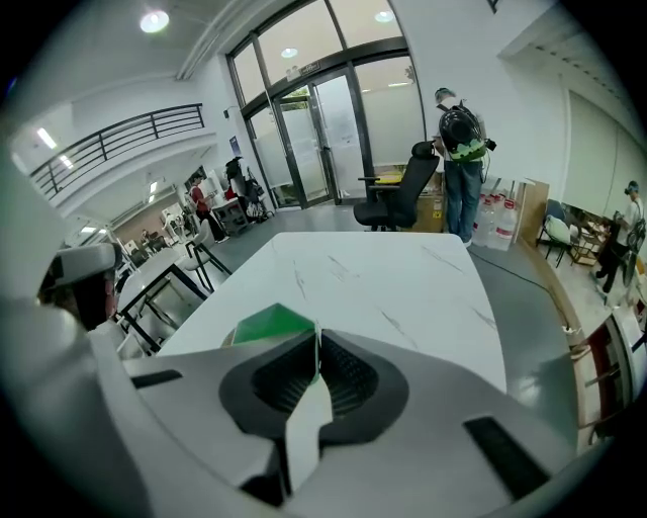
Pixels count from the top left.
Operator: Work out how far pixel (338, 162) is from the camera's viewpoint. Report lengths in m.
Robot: 2.571 metres
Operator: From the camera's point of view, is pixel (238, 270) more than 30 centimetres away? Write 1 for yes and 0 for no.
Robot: 1
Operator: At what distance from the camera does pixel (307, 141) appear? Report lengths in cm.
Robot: 251.0 centimetres
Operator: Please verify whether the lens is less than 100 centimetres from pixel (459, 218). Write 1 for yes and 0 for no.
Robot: 0
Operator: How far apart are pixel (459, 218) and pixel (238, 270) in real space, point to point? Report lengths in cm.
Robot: 197.2 centimetres
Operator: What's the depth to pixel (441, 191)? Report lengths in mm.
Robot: 1427 millimetres
